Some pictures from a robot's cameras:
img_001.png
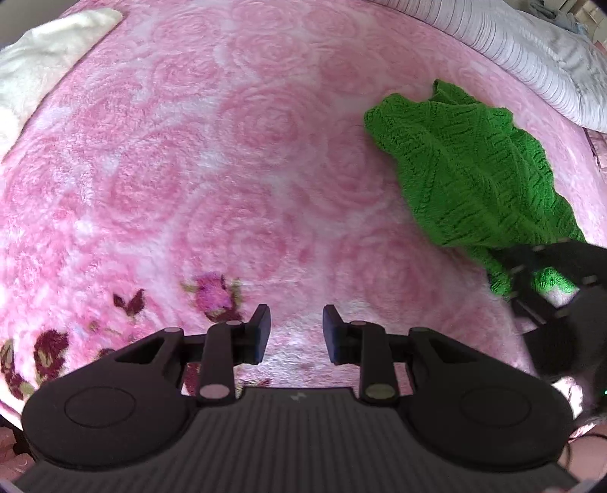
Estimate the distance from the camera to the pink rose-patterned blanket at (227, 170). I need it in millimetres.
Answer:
249
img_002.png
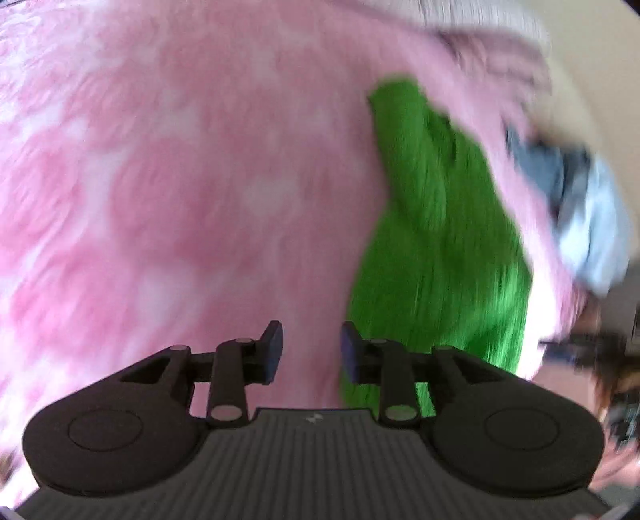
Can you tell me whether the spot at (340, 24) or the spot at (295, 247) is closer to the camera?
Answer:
spot at (295, 247)
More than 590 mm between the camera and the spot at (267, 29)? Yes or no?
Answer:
no
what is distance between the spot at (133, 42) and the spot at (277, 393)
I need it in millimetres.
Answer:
431
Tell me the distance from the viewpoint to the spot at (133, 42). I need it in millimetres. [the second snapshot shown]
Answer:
248
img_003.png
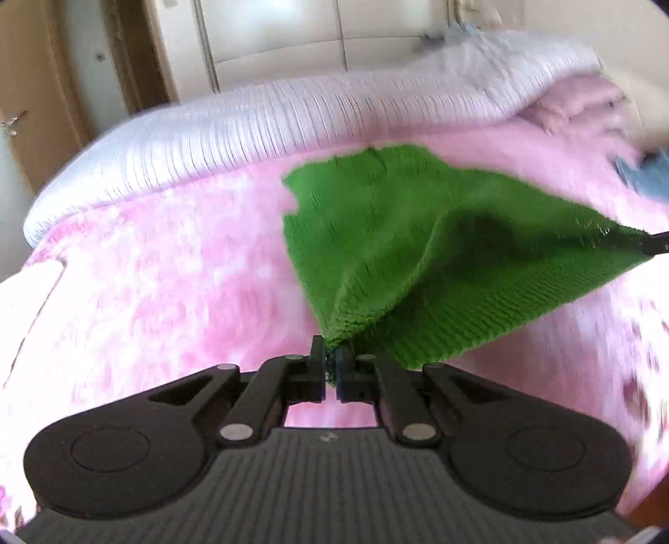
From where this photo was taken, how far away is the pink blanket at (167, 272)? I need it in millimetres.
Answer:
410
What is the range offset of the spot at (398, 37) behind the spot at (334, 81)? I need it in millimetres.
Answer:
865
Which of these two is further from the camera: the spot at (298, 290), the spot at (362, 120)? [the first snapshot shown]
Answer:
spot at (362, 120)
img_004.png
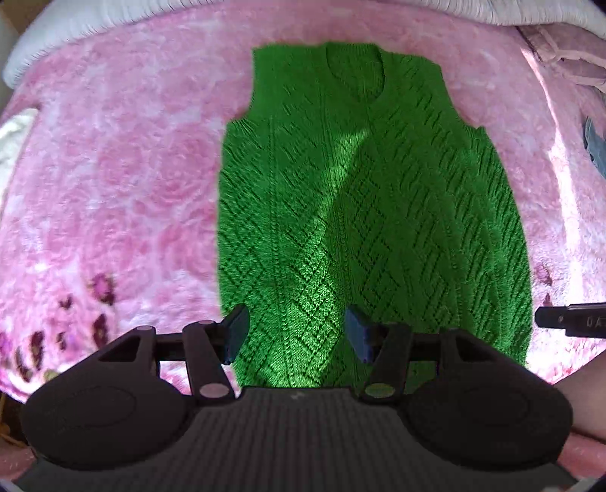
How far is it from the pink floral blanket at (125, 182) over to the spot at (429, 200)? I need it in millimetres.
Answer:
405
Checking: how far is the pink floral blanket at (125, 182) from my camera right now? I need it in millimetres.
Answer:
336
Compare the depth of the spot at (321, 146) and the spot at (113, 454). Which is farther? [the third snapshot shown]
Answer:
spot at (321, 146)
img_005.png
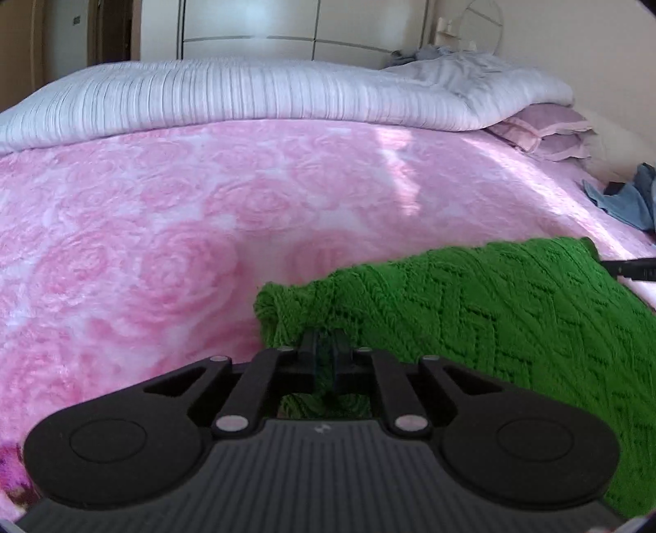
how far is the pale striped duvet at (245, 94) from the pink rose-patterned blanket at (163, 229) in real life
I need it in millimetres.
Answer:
406
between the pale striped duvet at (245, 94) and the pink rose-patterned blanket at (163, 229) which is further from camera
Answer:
pale striped duvet
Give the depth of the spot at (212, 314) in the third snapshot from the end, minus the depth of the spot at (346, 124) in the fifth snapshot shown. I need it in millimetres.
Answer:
-261
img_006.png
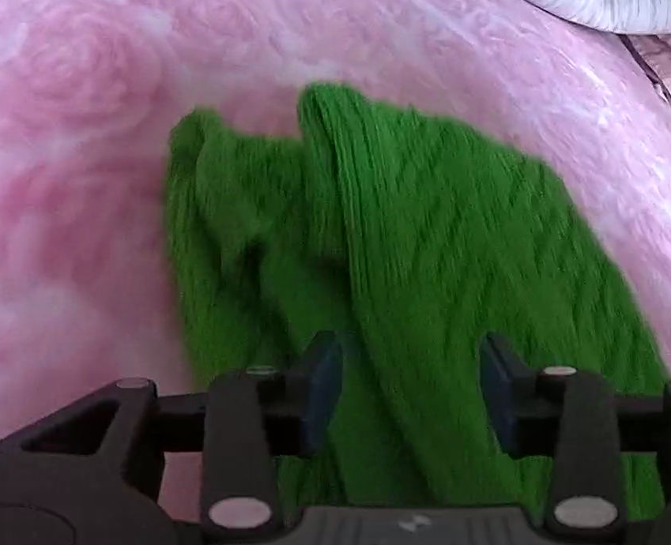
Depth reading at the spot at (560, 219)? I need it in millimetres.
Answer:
287
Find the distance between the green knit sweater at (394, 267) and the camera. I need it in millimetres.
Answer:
221
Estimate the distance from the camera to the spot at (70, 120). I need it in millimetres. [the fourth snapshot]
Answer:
370
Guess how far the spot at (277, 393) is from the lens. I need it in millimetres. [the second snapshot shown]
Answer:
228
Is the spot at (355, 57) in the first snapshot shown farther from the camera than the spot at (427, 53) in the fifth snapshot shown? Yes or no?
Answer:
no
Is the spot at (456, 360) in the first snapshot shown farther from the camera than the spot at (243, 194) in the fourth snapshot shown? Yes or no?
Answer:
no
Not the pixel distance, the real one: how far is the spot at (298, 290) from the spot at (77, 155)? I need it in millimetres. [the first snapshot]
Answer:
266
